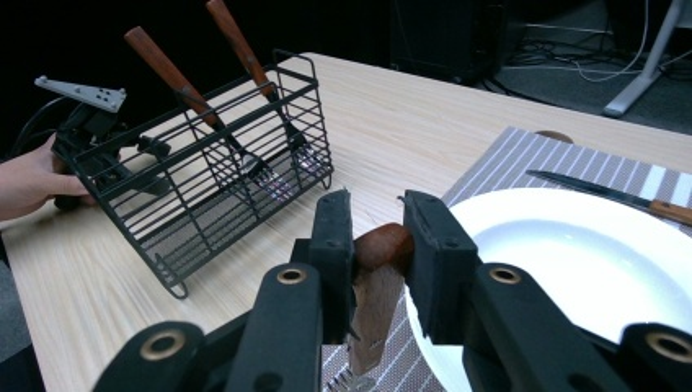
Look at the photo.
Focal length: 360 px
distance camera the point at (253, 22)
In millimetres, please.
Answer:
roughly 1410 mm
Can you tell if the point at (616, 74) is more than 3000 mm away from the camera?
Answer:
no
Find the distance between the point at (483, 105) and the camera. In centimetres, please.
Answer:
roughly 50.2 cm
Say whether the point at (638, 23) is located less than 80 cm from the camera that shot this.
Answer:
no
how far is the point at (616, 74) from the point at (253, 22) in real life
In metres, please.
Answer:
roughly 1.701 m
